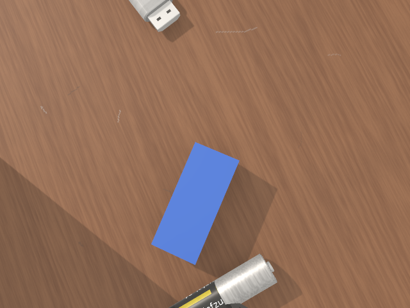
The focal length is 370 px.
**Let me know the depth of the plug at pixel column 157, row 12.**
184 millimetres

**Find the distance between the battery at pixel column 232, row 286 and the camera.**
163 millimetres

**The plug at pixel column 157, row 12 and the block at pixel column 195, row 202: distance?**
97 millimetres

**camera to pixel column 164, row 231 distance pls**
162 millimetres

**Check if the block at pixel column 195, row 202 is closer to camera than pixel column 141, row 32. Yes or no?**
yes

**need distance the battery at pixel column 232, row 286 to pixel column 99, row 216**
73 millimetres

